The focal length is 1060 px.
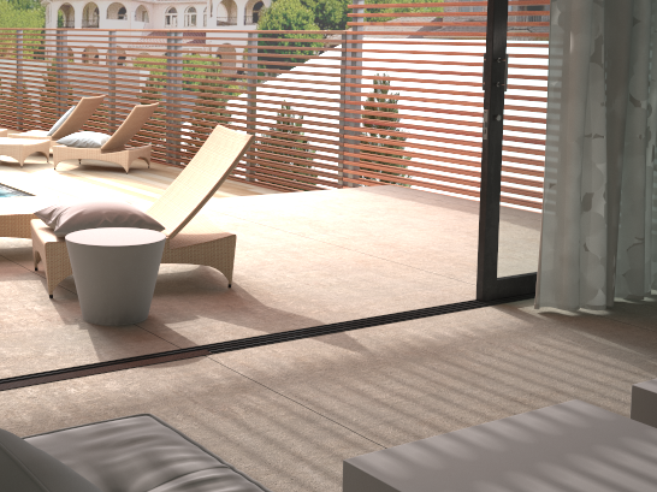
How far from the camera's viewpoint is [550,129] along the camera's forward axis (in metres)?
5.24

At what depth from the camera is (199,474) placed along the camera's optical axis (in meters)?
2.29

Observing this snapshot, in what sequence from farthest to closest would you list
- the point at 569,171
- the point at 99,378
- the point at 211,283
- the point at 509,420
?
the point at 211,283, the point at 569,171, the point at 99,378, the point at 509,420

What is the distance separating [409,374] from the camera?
171 inches

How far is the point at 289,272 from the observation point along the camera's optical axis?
620 centimetres

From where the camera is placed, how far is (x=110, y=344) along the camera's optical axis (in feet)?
15.3

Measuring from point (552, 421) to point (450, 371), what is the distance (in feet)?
4.16

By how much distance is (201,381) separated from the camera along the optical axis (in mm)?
4162

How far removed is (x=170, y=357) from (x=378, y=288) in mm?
1729

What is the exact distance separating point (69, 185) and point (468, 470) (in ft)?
30.8

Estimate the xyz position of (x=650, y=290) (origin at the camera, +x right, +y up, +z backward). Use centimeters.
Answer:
(169, -23, -572)

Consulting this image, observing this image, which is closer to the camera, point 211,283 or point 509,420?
point 509,420

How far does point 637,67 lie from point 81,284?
116 inches

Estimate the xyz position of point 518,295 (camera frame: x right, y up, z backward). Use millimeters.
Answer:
(996, -254, -5697)

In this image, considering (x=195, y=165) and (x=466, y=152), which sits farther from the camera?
(x=466, y=152)

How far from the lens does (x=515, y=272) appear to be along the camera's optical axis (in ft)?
18.7

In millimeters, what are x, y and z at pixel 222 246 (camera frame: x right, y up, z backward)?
(-572, 2, -5713)

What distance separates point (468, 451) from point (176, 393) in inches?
57.5

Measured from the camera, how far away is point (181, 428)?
367cm

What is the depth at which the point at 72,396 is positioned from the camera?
395 cm

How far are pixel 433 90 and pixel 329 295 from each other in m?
4.19

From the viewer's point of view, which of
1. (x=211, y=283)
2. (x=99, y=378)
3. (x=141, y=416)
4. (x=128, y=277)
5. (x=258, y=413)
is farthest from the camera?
(x=211, y=283)

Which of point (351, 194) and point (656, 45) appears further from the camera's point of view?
point (351, 194)
